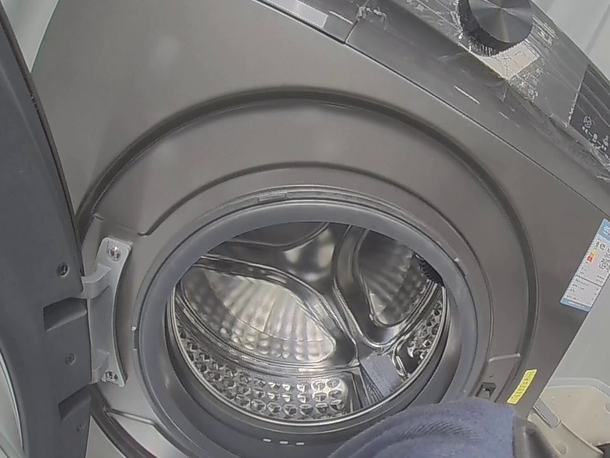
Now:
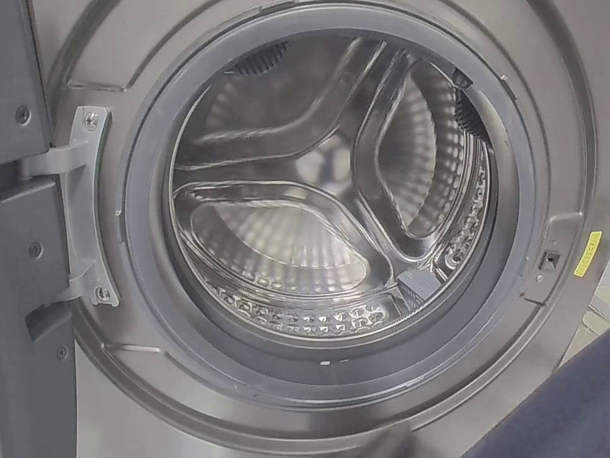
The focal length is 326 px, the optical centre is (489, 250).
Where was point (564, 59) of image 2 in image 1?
[514, 240]
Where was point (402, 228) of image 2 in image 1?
[371, 314]
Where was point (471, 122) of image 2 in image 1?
[430, 275]
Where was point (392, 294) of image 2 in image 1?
[353, 373]
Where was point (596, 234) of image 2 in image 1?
[531, 371]
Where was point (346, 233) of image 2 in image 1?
[319, 316]
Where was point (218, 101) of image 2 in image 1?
hidden
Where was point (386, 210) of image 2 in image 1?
[358, 299]
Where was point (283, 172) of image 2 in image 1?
[270, 255]
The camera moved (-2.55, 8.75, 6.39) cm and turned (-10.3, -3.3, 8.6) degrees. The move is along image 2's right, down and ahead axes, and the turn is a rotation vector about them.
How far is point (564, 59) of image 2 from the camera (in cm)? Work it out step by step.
Same point in image 1: (514, 240)
Lens distortion: too large to triangulate
Estimated depth ≈ 24.6 cm
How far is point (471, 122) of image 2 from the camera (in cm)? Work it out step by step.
Same point in image 1: (430, 275)
Lens distortion: too large to triangulate
Estimated depth ≈ 28.0 cm
